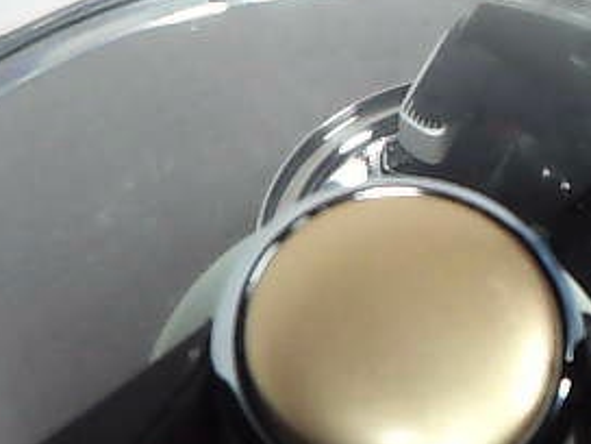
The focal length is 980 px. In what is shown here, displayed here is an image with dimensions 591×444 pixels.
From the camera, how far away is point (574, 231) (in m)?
0.294

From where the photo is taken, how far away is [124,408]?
106 millimetres

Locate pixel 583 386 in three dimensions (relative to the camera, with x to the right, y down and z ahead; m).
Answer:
(0.033, 0.019, 0.113)

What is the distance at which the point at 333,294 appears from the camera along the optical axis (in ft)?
0.368

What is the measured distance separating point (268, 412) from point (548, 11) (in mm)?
156

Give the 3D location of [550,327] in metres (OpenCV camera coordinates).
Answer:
(0.029, 0.012, 0.109)

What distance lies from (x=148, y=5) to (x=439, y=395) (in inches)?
5.28

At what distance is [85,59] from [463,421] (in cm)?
14.0

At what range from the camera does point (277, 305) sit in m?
0.112

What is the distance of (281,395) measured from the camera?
106mm

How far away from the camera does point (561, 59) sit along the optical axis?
0.797 feet

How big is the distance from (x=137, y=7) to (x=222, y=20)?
0.065ft

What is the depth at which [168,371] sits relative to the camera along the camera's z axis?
115 mm

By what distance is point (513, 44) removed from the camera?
24.4 centimetres

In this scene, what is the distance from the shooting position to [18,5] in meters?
0.811

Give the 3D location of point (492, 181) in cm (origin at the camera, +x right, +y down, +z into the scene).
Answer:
(5.7, -1.1, 28.1)

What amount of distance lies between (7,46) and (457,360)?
0.134 metres

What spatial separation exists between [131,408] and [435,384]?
3.2 centimetres
